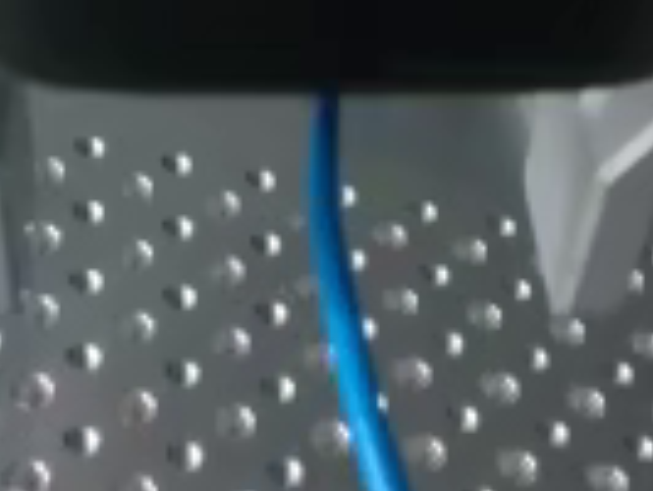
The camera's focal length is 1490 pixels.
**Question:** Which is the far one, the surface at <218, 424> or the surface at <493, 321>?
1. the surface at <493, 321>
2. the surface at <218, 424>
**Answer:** 1

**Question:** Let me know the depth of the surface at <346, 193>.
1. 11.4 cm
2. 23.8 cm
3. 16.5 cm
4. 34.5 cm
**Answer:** 4

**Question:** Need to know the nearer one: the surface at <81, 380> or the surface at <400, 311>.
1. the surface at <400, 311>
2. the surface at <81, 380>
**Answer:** 2

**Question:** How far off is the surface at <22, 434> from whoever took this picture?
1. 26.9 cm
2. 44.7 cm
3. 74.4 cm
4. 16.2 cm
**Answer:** 1

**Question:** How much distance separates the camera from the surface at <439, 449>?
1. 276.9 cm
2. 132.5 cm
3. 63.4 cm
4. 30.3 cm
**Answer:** 4

